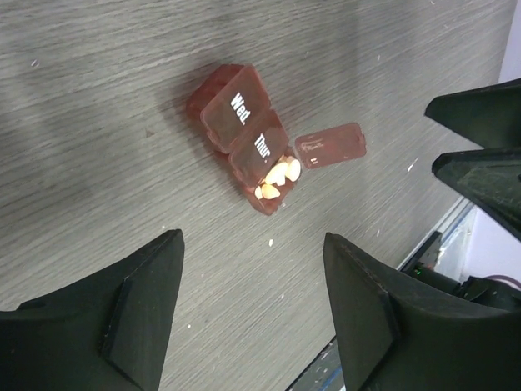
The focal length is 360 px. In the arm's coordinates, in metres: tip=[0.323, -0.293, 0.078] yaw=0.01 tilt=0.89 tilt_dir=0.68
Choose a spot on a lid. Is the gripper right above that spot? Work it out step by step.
Lid: pixel (333, 145)
Where the gripper would land: (169, 195)
Gap right in the image ≈ 0.086 m
Gap up in the image ≈ 0.020 m
Image right, in the arm's axes = (cos(yaw), sin(yaw)) = (cos(0.01), sin(0.01)) = (1.000, 0.010)
Image up, in the arm's axes = (-sin(yaw), cos(yaw)) = (-0.010, 1.000)
Move = gap right × image right + gap up × image up = 0.086 × (1.000, 0.010) + 0.020 × (-0.010, 1.000) = (0.086, 0.021) m
Target = tip + move = (0.323, -0.293) + (0.086, 0.021) = (0.409, -0.272) m
Length of the move = √(0.086² + 0.021²) = 0.089 m
Lined up (within 0.02 m)? 0.089 ≥ 0.02, so no
